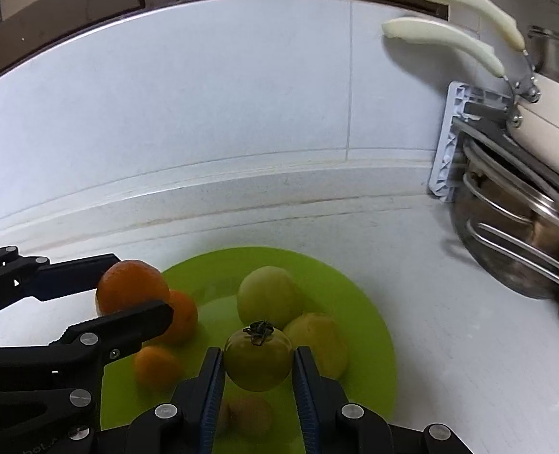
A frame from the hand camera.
Of the spot at pixel 69,339 and the blurred brownish fruit at 251,416, which lies nearer to the camera? spot at pixel 69,339
Is the green tomato at 258,358 less than 5 inches out from the lens? Yes or no? yes
How long would a straight line from the green tomato at 258,358 to the blurred brownish fruit at 251,416 be, in inches? No need to be exact. 3
Could you estimate how far the spot at pixel 276,253 is from the camera, in inches? No need to be exact. 11
If you measured from the camera, would the spot at pixel 242,255 or the spot at pixel 101,199 be closer? spot at pixel 242,255
Along the viewing direction, how far away is the spot at pixel 393,99, in inches? No need to be exact. 13
